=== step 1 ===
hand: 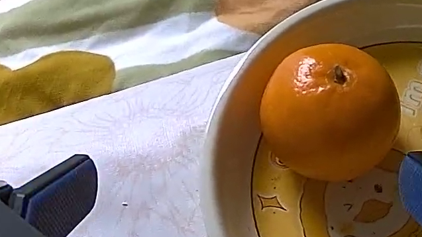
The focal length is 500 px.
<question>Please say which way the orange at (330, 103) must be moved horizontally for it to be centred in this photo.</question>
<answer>Left.</answer>
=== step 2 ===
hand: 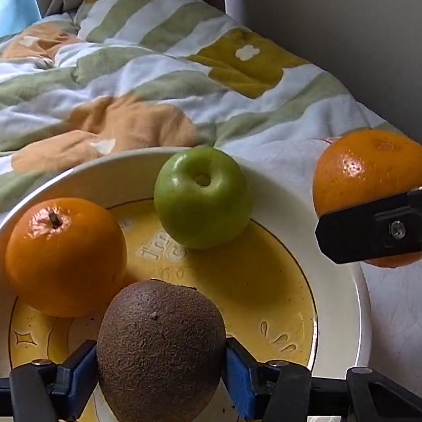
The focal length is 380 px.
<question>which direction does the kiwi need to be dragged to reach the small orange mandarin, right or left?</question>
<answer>Left.</answer>
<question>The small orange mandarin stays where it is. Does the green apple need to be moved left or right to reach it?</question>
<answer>Left.</answer>
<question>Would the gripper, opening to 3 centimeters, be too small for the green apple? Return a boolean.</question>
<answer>True</answer>
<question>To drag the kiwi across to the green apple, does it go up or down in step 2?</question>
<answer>Up.</answer>
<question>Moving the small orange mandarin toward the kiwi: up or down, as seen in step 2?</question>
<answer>Down.</answer>
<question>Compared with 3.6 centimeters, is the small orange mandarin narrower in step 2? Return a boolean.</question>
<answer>False</answer>
